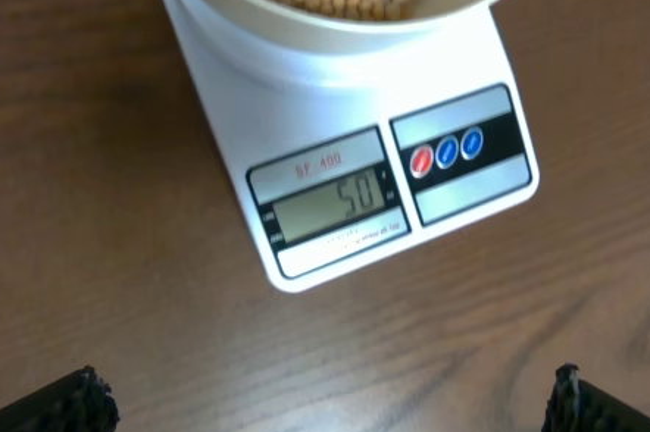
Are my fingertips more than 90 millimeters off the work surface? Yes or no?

Yes.

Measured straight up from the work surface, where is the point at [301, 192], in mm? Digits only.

20

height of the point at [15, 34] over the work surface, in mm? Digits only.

0

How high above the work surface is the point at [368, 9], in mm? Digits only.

39

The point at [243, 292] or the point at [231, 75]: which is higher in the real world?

point at [231, 75]

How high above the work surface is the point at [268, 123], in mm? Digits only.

22

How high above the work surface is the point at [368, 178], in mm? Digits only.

19

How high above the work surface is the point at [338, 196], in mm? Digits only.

19

